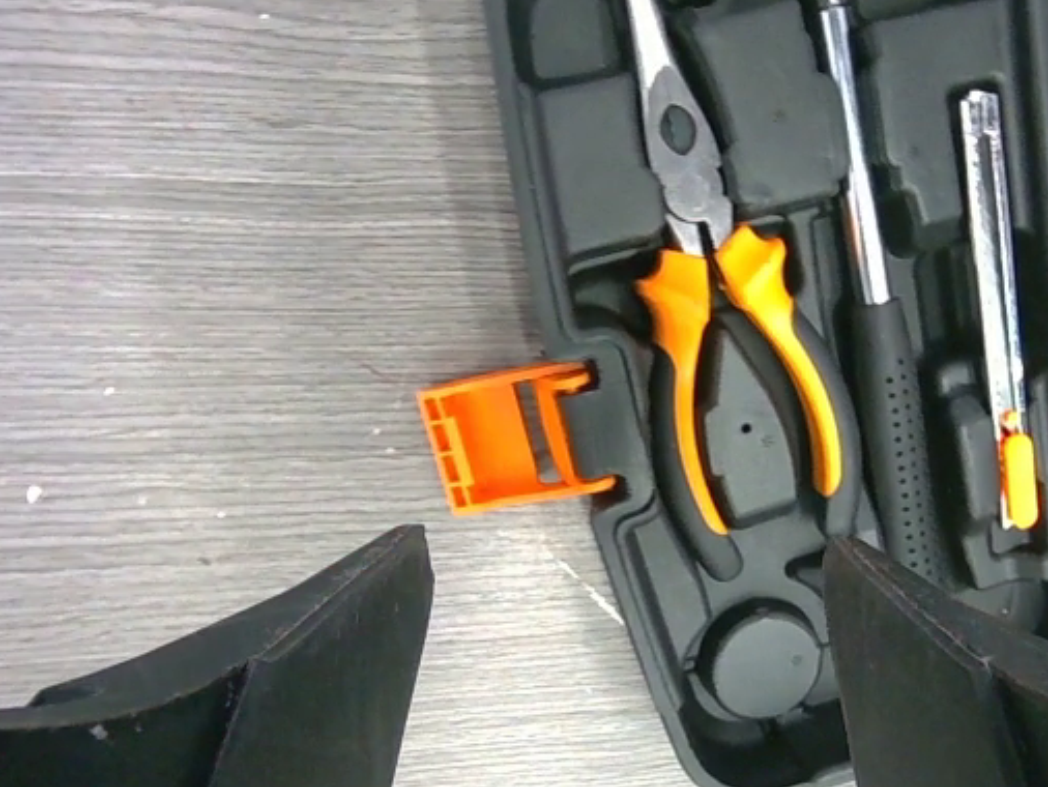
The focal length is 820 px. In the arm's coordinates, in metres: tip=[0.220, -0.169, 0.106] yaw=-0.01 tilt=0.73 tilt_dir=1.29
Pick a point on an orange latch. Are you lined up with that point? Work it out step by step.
Orange latch: pixel (508, 438)
Spot straight below the gripper: (569, 476)
Offset right in the image ~ -0.014 m
Offset up in the image ~ 0.007 m
Image right, in the arm's axes = (cos(yaw), sin(yaw)) = (cos(-0.01), sin(-0.01)) = (1.000, -0.010)
Image up, in the arm's axes = (-sin(yaw), cos(yaw)) = (0.010, 1.000)
Move = offset right * image right + offset up * image up = -0.014 * (1.000, -0.010) + 0.007 * (0.010, 1.000) = (-0.014, 0.007) m
Goal = tip + move = (0.220, -0.169) + (-0.014, 0.007) = (0.206, -0.162) m
Length of the move = sqrt((-0.014)**2 + 0.007**2) = 0.016 m
Lined up (within 0.02 m)? 0.016 < 0.02, so yes
